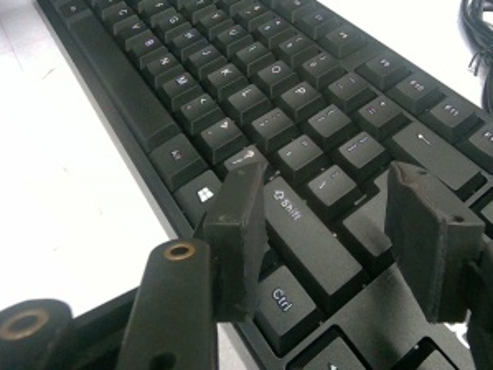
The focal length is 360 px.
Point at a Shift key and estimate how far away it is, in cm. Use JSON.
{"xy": [325, 266], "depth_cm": 11.4}
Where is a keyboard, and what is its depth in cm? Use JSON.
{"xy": [234, 78], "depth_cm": 16.5}
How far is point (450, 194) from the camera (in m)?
0.078
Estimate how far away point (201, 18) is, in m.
0.192
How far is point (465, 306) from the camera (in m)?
0.072
